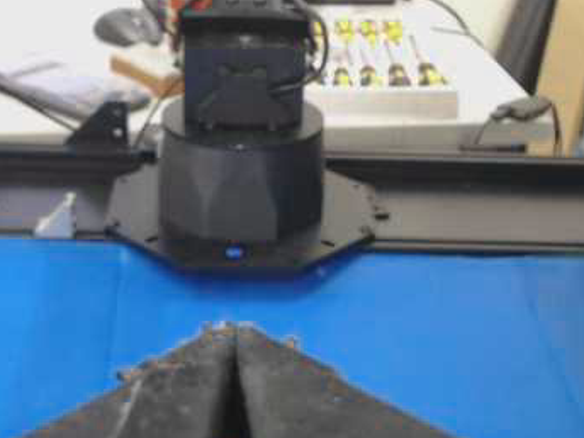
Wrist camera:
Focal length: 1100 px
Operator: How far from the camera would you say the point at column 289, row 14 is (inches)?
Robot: Estimated at 27.1 in.
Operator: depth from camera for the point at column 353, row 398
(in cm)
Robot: That's 11.9 cm.
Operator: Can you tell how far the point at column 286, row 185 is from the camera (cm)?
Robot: 74.2 cm from the camera.
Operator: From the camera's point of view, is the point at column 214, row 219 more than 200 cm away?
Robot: No
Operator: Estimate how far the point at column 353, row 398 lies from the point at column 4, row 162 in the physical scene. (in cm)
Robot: Just about 85.0 cm.
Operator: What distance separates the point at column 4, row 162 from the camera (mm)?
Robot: The camera is 928 mm from the point at column 4, row 162.
